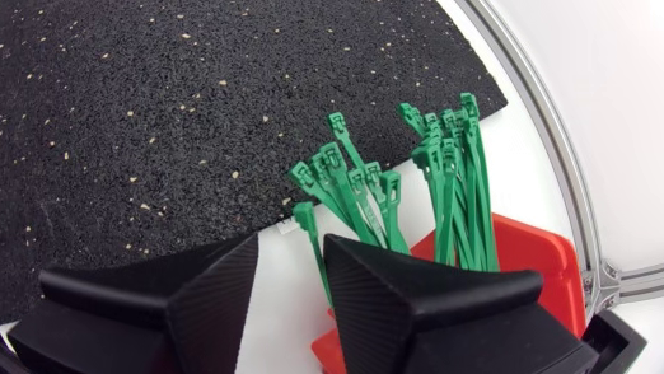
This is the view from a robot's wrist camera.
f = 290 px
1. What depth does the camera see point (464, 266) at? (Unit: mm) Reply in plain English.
Point (464, 266) sits about 153 mm away.
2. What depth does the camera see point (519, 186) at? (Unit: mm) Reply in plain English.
Point (519, 186) sits about 301 mm away.
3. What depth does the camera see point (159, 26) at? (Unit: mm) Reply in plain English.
Point (159, 26) sits about 183 mm away.
